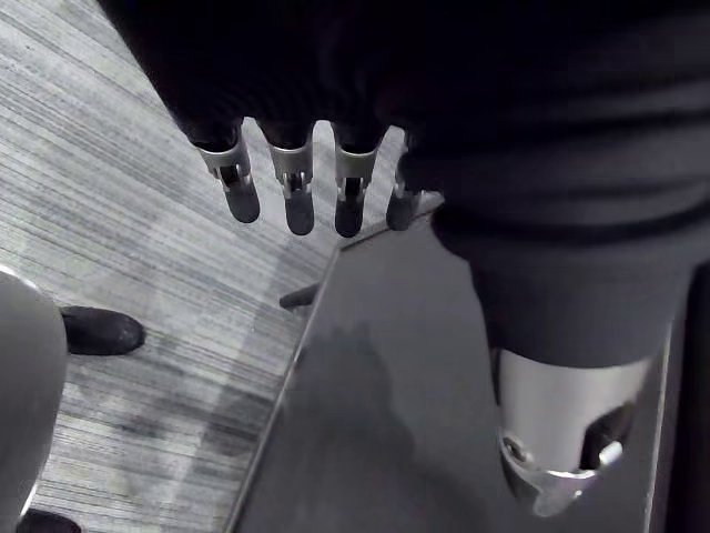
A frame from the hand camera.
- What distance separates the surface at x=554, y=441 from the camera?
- About 7.9 cm from the camera.
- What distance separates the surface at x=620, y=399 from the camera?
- About 6.7 cm from the camera.
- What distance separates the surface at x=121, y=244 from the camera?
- About 51.5 cm from the camera.
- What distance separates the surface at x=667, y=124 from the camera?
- About 3.9 cm from the camera.
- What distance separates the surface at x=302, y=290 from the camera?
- About 57.2 cm from the camera.
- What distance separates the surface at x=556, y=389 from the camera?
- About 6.4 cm from the camera.
